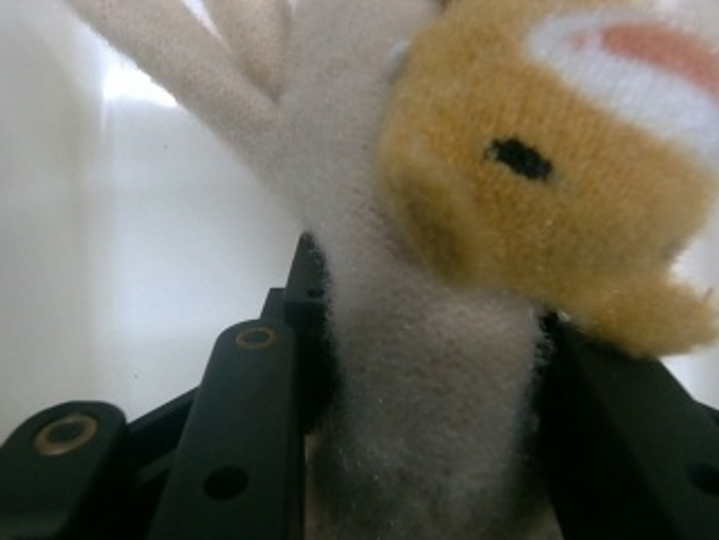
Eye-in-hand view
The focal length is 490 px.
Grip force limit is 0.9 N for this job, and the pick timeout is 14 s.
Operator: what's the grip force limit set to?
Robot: The grip force limit is 0.9 N.
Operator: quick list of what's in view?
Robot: A tan and beige plush toy, black gripper fingers and a whitish surface behind them.
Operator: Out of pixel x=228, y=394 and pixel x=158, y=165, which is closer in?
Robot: pixel x=228, y=394
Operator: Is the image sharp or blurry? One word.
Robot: Blurry
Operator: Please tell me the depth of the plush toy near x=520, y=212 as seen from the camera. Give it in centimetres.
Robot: about 6.4 centimetres
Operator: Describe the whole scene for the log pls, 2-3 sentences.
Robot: A soft toy with a golden-tan head and a beige body sits between the two black fingers of a gripper. The head hangs off to the right, with a dark stitched eye and a white patch with some pink on it. Behind it is a plain, pale, shiny surface with a bright reflection at the upper left.
